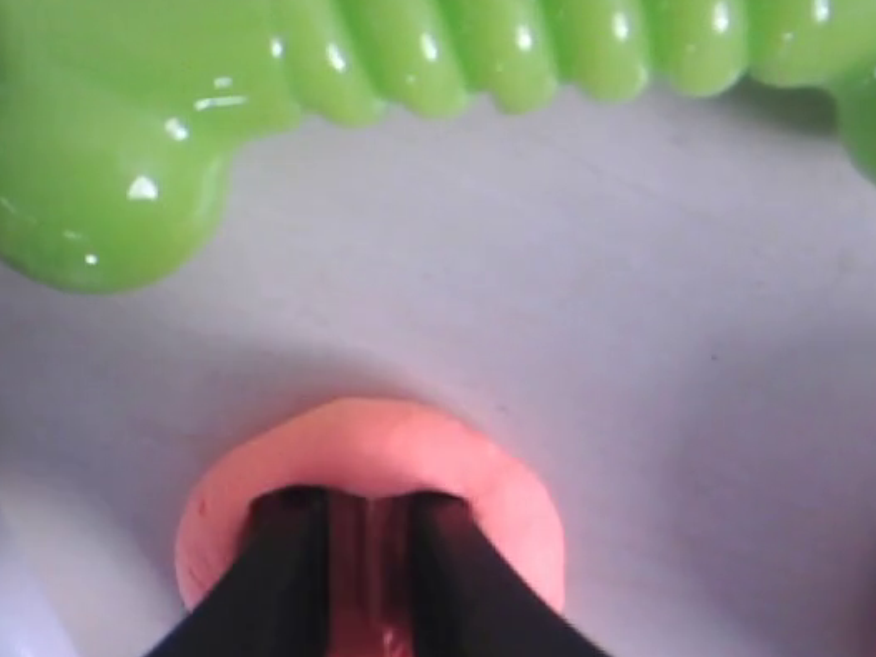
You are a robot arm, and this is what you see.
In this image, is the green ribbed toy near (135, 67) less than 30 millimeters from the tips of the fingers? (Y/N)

N

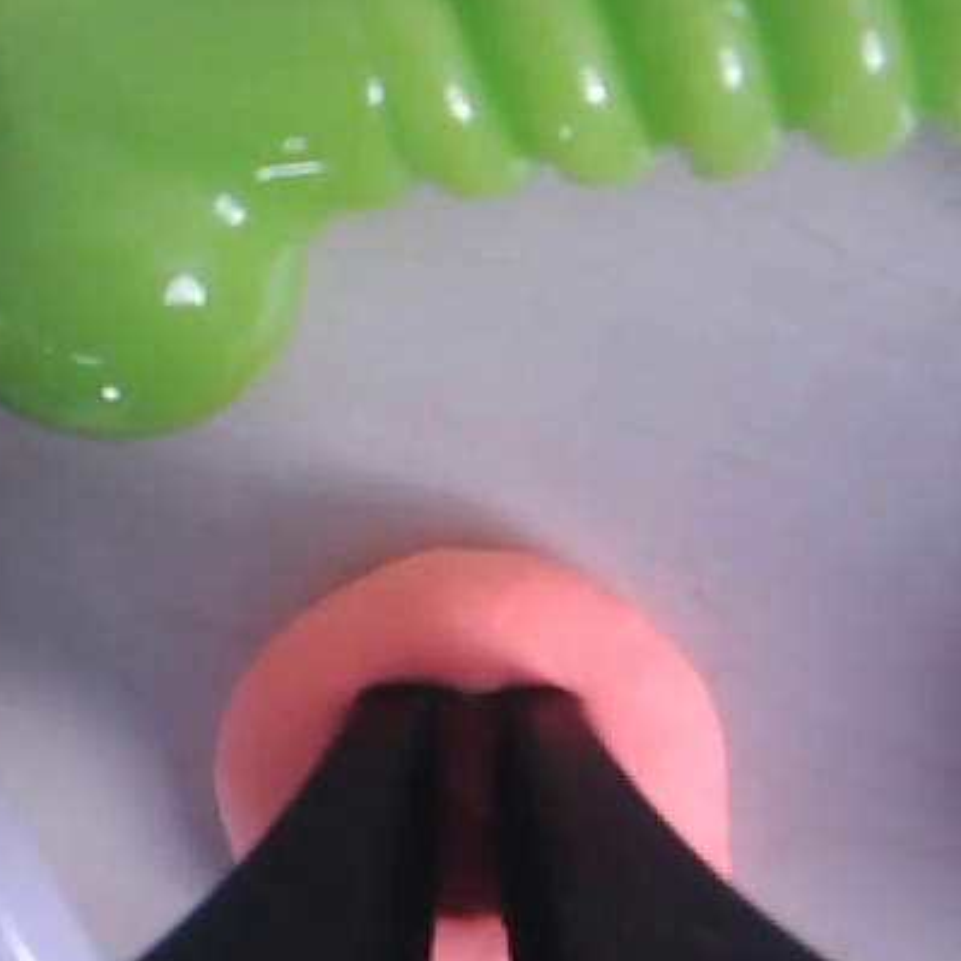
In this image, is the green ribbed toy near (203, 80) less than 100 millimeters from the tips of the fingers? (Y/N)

Y

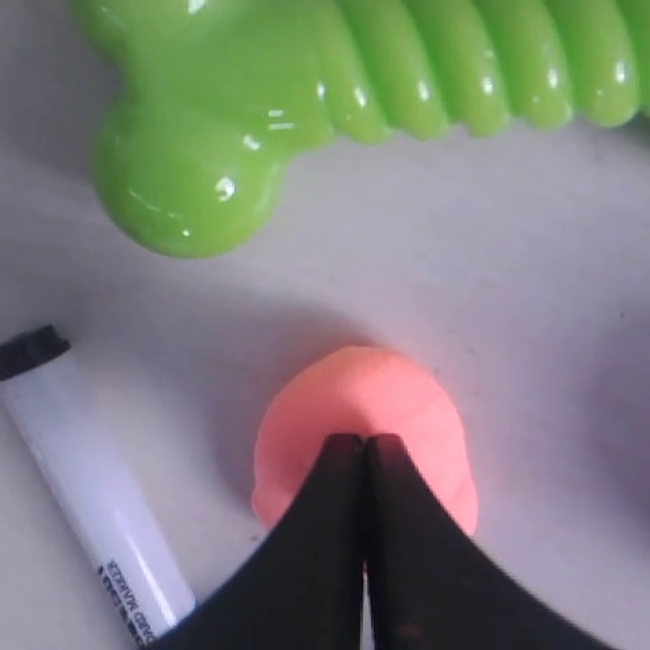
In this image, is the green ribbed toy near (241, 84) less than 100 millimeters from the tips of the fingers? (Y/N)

Y

